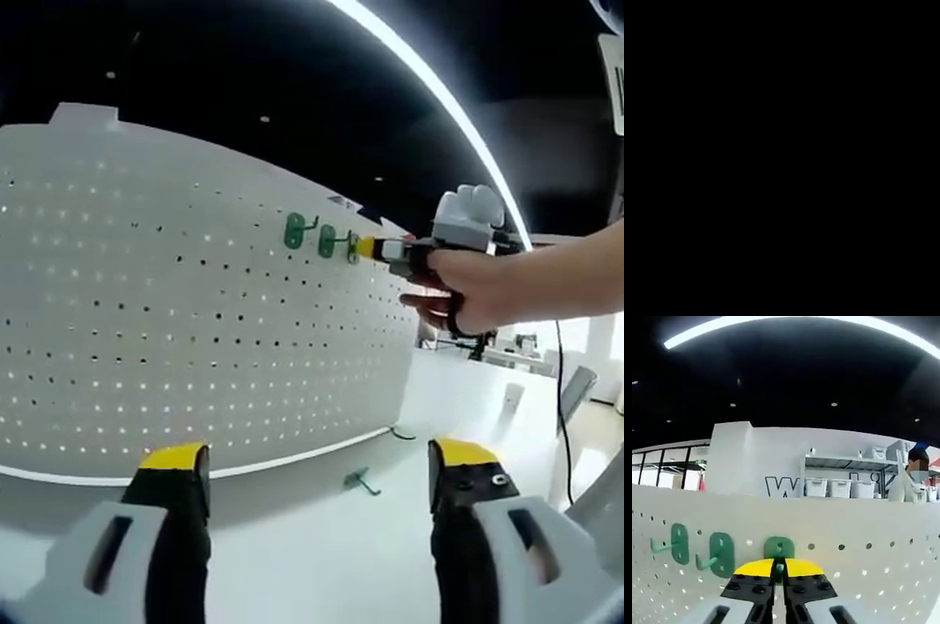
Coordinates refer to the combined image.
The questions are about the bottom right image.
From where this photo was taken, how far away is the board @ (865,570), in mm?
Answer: Around 108 millimeters.
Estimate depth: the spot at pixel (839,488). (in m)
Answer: Somewhere near 2.024 meters.
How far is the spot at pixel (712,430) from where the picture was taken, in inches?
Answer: About 113.5 inches from the camera.
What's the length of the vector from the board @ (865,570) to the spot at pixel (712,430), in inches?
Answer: The distance is about 129.1 inches.
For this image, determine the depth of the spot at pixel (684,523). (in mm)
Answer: I'd say 128 millimeters.
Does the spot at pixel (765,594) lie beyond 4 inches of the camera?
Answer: No
